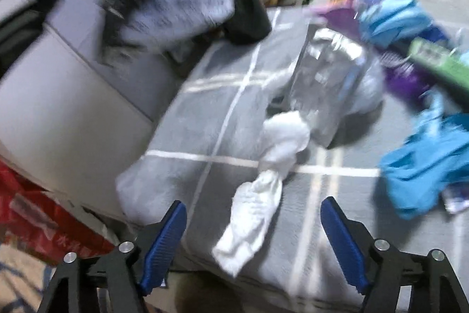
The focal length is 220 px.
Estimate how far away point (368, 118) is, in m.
0.18
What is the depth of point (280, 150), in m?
0.18
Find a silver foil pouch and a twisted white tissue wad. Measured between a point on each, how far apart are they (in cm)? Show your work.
Silver foil pouch: at (327, 73), depth: about 17.3 cm
Twisted white tissue wad: at (282, 140), depth: about 18.1 cm
Difference across the image: about 7.1 cm
Depth difference = 18.1 - 17.3 = 0.8 cm
Distance = sqrt(difference across the image^2 + depth difference^2) = sqrt(7.1^2 + 0.8^2) = 7.1 cm
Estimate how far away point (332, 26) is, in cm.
17.2
